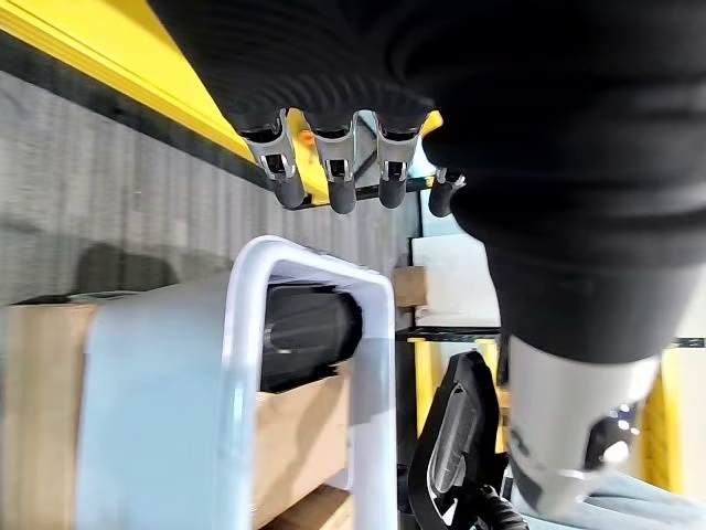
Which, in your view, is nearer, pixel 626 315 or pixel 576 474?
pixel 626 315

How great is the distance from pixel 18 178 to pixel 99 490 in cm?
45.3

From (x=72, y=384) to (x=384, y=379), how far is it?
45.5 cm

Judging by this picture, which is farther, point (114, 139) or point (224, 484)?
point (114, 139)

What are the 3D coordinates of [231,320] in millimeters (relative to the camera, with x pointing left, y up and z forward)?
(109, -30, 287)

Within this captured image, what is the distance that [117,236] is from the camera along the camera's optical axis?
62.3 cm

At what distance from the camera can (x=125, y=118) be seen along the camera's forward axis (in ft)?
2.12

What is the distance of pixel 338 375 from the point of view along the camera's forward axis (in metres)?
0.59

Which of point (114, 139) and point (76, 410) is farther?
point (114, 139)

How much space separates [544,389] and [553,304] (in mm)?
25

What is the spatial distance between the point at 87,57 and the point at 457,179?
545 millimetres

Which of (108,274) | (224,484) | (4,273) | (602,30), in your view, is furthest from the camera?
(108,274)

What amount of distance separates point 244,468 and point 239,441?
22mm

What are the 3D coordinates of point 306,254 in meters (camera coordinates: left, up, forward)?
(0.063, 0.035, 0.391)

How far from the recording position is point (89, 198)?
584 mm

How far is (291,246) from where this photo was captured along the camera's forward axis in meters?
0.36

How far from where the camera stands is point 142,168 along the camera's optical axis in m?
0.67

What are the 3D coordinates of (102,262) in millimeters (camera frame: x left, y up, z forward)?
(449, 40, 596)

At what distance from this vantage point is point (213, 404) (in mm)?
289

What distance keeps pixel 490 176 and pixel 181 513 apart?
36.7 centimetres

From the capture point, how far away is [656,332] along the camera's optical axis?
62 mm

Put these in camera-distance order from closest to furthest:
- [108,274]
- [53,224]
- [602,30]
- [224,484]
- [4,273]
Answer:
[602,30] < [224,484] < [4,273] < [53,224] < [108,274]

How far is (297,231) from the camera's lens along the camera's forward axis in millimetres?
1148
